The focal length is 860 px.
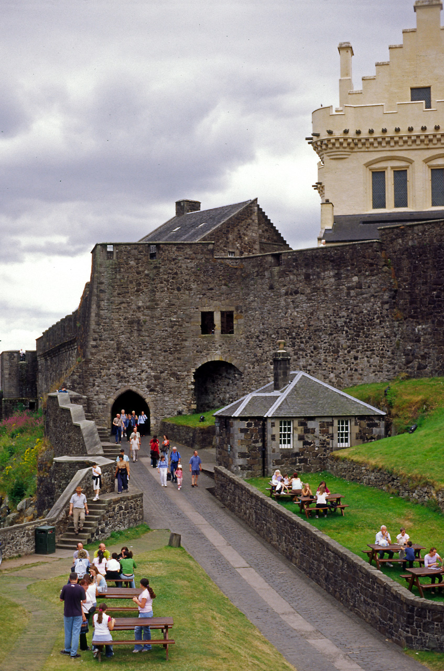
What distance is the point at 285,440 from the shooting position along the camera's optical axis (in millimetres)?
29281

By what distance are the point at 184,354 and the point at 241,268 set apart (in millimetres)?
4922

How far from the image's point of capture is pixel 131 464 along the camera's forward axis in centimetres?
3297

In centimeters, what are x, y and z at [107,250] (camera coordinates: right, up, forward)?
(-544, 406, 4088)

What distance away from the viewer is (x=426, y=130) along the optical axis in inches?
1609

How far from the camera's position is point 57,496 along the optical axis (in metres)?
27.3

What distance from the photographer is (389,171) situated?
137ft

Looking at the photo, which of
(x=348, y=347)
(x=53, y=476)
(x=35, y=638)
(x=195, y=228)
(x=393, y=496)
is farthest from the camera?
(x=195, y=228)

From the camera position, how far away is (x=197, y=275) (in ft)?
134

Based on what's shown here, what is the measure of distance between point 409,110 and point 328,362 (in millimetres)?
13756

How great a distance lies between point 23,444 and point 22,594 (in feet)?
90.9

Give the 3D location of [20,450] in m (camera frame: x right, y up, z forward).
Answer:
(-10.12, -5.74, 43.00)

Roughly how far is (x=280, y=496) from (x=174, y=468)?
5700 millimetres

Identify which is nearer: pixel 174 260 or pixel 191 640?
pixel 191 640

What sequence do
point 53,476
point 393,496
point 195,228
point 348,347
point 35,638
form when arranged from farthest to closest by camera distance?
1. point 195,228
2. point 348,347
3. point 53,476
4. point 393,496
5. point 35,638

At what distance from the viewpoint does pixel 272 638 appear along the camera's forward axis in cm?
1697

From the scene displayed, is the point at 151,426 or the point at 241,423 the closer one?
the point at 241,423

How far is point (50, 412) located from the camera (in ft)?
130

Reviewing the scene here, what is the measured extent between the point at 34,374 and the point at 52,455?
29.1m

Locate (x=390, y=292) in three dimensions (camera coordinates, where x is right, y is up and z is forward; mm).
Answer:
(6714, 1699, 34125)

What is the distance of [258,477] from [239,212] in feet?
65.1

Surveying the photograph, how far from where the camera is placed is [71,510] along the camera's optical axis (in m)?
22.5
